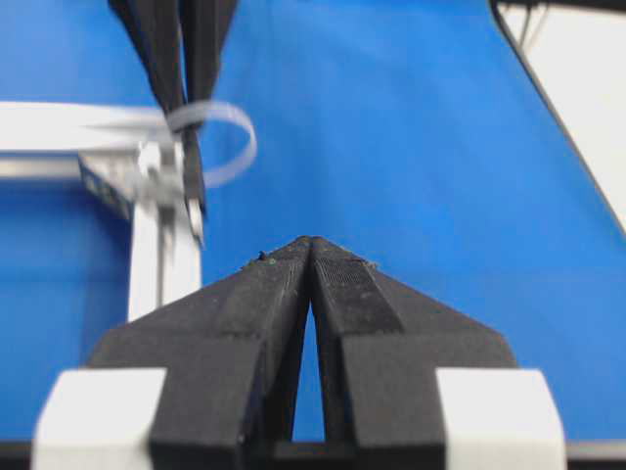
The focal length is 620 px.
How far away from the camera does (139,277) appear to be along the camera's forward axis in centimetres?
27.4

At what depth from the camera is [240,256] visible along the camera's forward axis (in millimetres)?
318

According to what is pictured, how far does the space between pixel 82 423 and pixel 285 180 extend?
30.3 cm

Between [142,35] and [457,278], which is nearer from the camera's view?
[142,35]

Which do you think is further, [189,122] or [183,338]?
[189,122]

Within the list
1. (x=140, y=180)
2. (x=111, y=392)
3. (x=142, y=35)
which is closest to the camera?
(x=111, y=392)

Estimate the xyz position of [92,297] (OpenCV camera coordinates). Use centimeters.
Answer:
(-9.6, 3.0, 28.6)

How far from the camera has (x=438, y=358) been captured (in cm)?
7.1

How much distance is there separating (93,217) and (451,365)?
0.915 ft

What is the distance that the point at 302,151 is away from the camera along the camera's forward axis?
1.252 ft

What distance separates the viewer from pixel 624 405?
0.289m

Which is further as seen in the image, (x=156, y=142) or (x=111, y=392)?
(x=156, y=142)

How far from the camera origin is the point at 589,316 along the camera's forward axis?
12.79 inches

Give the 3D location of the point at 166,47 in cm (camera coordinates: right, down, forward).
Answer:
(-5.8, -7.8, 26.5)

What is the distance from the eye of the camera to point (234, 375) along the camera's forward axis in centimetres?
6.9

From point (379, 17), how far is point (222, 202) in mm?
258

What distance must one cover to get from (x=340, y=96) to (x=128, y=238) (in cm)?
18.8

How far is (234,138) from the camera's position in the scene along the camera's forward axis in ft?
1.243

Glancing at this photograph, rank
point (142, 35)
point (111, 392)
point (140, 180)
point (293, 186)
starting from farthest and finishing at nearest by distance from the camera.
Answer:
1. point (293, 186)
2. point (140, 180)
3. point (142, 35)
4. point (111, 392)

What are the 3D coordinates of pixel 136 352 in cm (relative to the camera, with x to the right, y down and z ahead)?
(-2.0, 1.4, 7.4)

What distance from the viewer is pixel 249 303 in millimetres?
94

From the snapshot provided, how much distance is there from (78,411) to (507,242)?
1.059 ft

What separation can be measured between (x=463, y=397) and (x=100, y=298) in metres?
0.247
